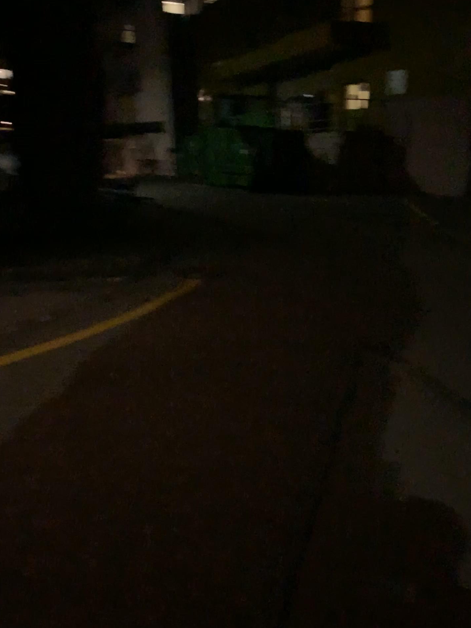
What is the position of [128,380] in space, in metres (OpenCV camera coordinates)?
(-0.72, 0.45, 3.58)

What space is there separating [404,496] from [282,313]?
2721 mm

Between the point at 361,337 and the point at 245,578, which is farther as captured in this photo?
the point at 361,337

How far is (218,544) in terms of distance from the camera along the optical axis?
6.93 ft

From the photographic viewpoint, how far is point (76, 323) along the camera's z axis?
4647 mm

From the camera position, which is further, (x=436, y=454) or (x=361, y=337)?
(x=361, y=337)

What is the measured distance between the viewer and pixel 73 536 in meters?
2.13

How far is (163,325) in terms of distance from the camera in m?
4.67

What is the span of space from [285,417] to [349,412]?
40 centimetres

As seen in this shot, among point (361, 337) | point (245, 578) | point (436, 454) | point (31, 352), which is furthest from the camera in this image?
point (361, 337)

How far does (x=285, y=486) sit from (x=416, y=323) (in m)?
2.75

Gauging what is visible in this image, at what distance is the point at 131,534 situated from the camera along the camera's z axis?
2151 millimetres

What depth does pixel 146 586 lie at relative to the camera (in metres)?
1.90

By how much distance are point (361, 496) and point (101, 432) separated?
1.41m

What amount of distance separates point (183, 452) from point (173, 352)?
1.40m

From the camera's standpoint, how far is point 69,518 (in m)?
2.22

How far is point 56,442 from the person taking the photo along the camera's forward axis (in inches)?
110

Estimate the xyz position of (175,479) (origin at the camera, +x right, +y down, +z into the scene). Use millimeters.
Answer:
(-282, 784, 2519)

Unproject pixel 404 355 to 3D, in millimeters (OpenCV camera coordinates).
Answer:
(1295, 318, 4070)

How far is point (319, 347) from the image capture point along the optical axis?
4182 mm

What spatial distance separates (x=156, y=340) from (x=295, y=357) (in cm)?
115

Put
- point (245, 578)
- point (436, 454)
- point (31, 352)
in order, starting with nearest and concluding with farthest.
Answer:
1. point (245, 578)
2. point (436, 454)
3. point (31, 352)
